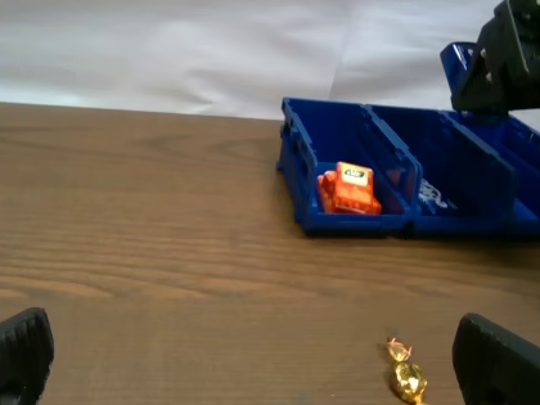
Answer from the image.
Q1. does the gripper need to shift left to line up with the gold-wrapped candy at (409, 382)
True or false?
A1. False.

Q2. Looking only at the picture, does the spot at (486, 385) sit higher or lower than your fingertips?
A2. Lower.

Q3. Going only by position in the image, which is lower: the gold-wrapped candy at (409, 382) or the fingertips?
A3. The gold-wrapped candy at (409, 382).

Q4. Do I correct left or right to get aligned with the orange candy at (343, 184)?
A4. Right.

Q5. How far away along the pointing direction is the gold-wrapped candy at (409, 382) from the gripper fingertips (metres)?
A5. 0.118 m.

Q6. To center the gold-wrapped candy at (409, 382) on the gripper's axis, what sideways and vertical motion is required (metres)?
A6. 0.099 m right, then 0.160 m down.

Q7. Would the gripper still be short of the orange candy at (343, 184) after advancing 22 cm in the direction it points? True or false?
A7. True.

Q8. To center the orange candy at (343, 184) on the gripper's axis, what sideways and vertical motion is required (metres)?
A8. 0.076 m right, then 0.105 m down.

